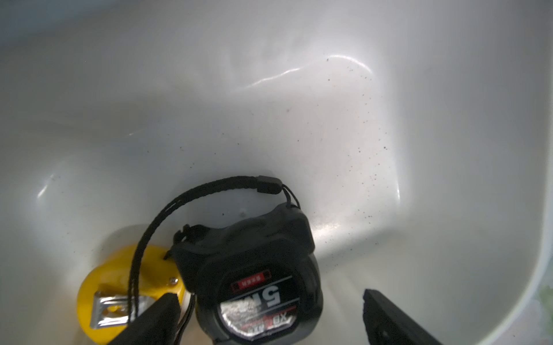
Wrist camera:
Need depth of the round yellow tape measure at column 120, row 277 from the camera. 4.1 inches
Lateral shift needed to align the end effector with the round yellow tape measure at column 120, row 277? 3.2 inches left
